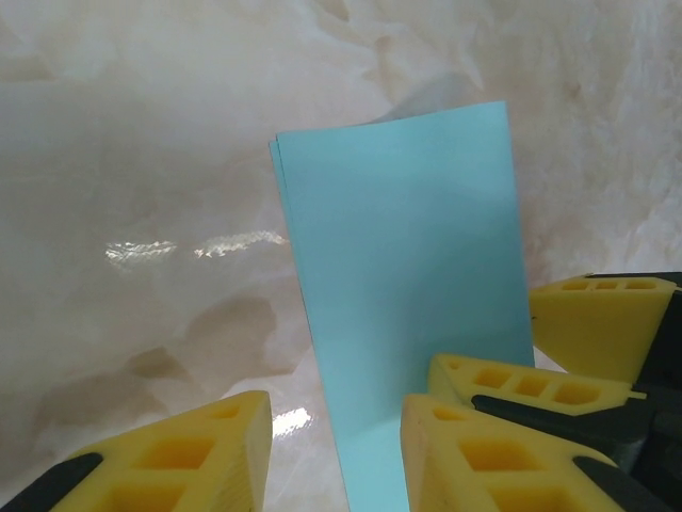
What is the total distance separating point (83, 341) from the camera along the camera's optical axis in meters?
0.094

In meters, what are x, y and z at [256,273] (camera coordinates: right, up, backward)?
(-0.022, -0.004, -0.117)

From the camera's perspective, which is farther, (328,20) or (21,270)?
(328,20)

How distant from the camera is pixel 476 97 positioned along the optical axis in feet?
0.556

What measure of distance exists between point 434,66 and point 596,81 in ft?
0.438

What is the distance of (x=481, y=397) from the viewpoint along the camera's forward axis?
0.105 meters

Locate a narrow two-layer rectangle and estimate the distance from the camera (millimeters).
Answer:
(405,267), 148 millimeters

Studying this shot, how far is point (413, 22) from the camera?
147 mm

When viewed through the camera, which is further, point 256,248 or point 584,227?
point 584,227

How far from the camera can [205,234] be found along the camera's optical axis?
0.108 metres

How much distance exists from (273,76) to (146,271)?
2.48 inches

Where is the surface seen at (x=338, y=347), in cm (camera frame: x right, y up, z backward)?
(0.1, -2.8, -13.5)

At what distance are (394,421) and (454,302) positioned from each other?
49 mm

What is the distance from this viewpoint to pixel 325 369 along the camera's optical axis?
133 mm

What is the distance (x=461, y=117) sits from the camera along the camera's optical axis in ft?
0.528

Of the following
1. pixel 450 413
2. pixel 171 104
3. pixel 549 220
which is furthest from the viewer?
pixel 549 220

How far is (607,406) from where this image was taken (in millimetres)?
88

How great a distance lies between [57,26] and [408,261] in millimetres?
116
